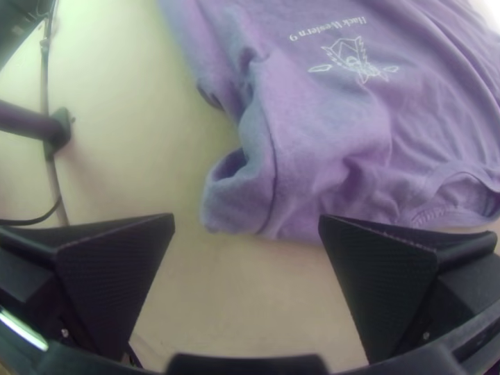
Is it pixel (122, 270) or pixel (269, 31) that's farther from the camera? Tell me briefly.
It's pixel (269, 31).
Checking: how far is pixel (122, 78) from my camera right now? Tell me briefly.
Estimated at 19.4 cm.
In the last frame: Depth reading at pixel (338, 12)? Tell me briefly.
Around 17.3 cm.
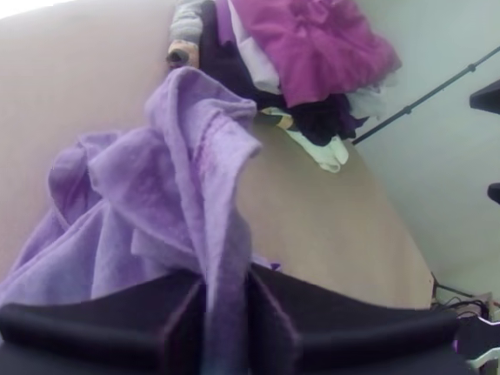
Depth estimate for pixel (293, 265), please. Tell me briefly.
31.0 cm.
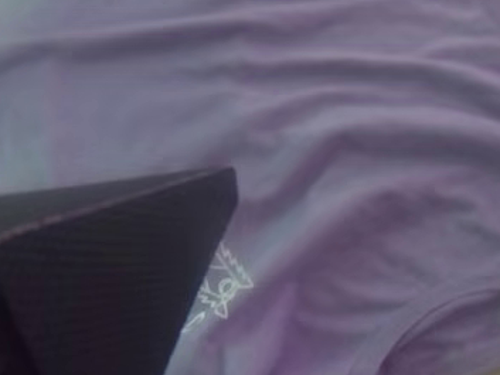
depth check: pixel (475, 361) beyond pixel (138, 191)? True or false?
True
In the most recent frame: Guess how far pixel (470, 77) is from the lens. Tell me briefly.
Somewhere near 29.0 cm.
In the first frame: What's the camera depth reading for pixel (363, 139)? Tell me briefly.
Roughly 14.6 cm.
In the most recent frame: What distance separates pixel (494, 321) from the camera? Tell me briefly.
25.8 cm, roughly.
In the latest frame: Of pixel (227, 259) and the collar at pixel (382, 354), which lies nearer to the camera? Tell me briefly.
The collar at pixel (382, 354), by the look of it.
